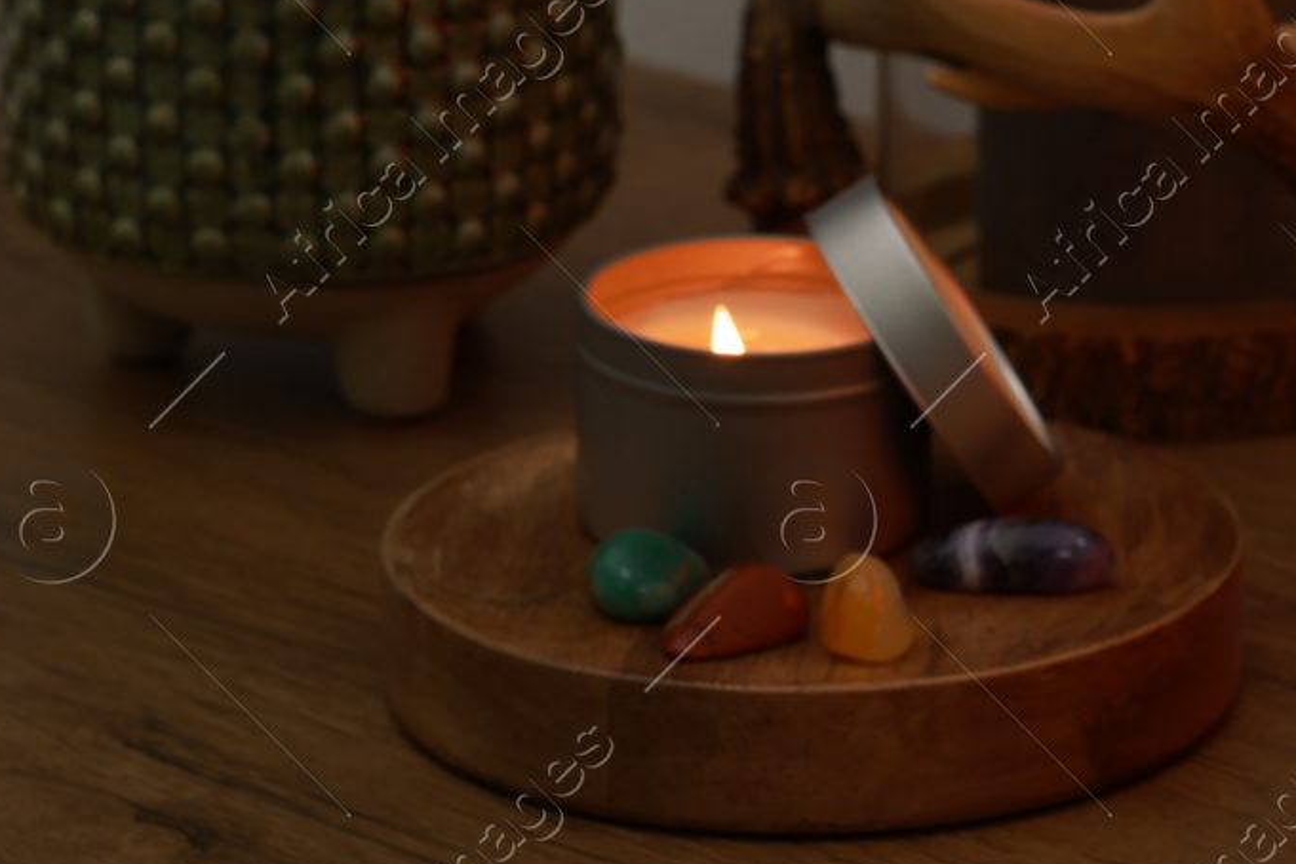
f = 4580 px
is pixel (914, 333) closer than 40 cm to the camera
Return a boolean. false
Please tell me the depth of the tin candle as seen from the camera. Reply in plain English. 84.4 cm.
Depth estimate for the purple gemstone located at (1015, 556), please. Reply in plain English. Depth: 84.7 cm.
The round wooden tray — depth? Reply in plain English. The depth is 80.6 cm.
